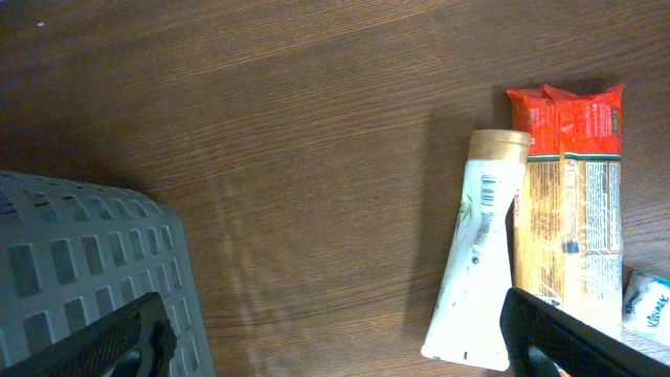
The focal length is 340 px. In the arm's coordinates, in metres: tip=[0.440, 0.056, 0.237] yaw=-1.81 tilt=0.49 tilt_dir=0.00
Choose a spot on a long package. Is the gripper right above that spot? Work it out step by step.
Long package: pixel (568, 247)
Going straight down, the gripper lands at: (366, 229)
Offset right in the image ~ 0.173 m
Offset up in the image ~ -0.009 m
Image right, in the arm's axes = (cos(yaw), sin(yaw)) = (cos(-1.81), sin(-1.81)) = (-0.237, -0.972)
Image up, in the arm's axes = (-sin(yaw), cos(yaw)) = (0.972, -0.237)
Move = offset right * image right + offset up * image up = 0.173 * (-0.237, -0.972) + (-0.009) * (0.972, -0.237) = (-0.050, -0.166) m
Goal = tip + move = (0.440, 0.056) + (-0.050, -0.166) = (0.390, -0.110) m
Distance to move = sqrt((-0.050)**2 + (-0.166)**2) = 0.173 m
Lined up (within 0.02 m)? 0.173 >= 0.02, so no
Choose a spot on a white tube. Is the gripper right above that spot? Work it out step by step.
White tube: pixel (464, 336)
Going straight down, the gripper lands at: (366, 229)
Offset right in the image ~ 0.091 m
Offset up in the image ~ -0.094 m
Image right, in the arm's axes = (cos(yaw), sin(yaw)) = (cos(-1.81), sin(-1.81)) = (-0.237, -0.972)
Image up, in the arm's axes = (-sin(yaw), cos(yaw)) = (0.972, -0.237)
Move = offset right * image right + offset up * image up = 0.091 * (-0.237, -0.972) + (-0.094) * (0.972, -0.237) = (-0.113, -0.066) m
Goal = tip + move = (0.440, 0.056) + (-0.113, -0.066) = (0.327, -0.010) m
Distance to move = sqrt((-0.113)**2 + (-0.066)**2) = 0.131 m
Lined up (within 0.02 m)? 0.131 >= 0.02, so no
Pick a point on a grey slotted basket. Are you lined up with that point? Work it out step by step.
Grey slotted basket: pixel (94, 251)
Going straight down, the gripper lands at: (366, 229)
Offset right in the image ~ -0.172 m
Offset up in the image ~ -0.006 m
Image right, in the arm's axes = (cos(yaw), sin(yaw)) = (cos(-1.81), sin(-1.81)) = (-0.237, -0.972)
Image up, in the arm's axes = (-sin(yaw), cos(yaw)) = (0.972, -0.237)
Move = offset right * image right + offset up * image up = -0.172 * (-0.237, -0.972) + (-0.006) * (0.972, -0.237) = (0.035, 0.169) m
Goal = tip + move = (0.440, 0.056) + (0.035, 0.169) = (0.475, 0.225) m
Distance to move = sqrt(0.035**2 + 0.169**2) = 0.173 m
Lined up (within 0.02 m)? 0.173 >= 0.02, so no
